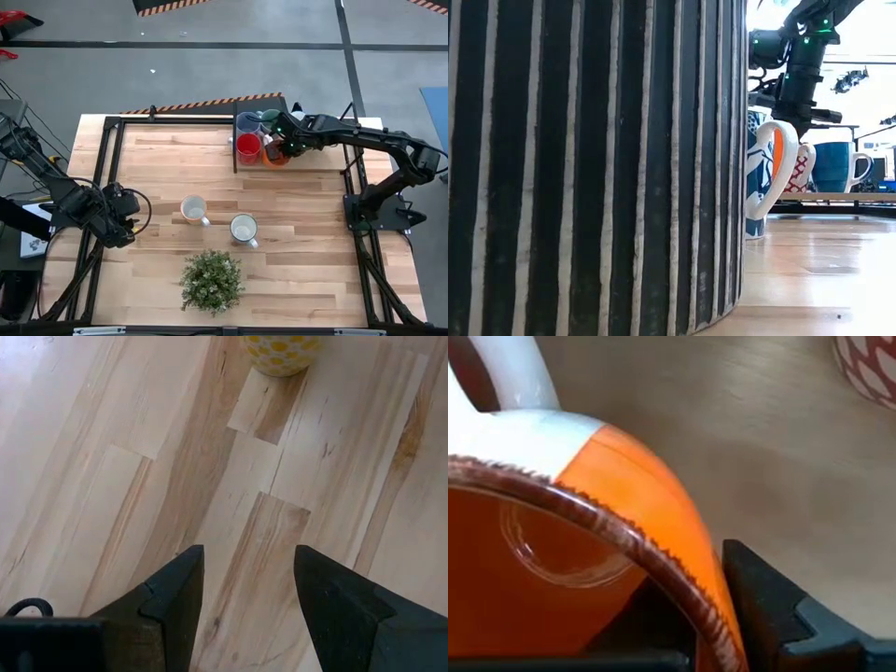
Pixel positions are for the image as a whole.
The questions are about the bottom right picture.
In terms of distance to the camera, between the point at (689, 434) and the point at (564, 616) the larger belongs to the point at (689, 434).
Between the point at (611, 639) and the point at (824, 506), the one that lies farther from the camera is the point at (824, 506).
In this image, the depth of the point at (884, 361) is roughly 11.6 cm.
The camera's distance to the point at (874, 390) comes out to 14.2 cm.
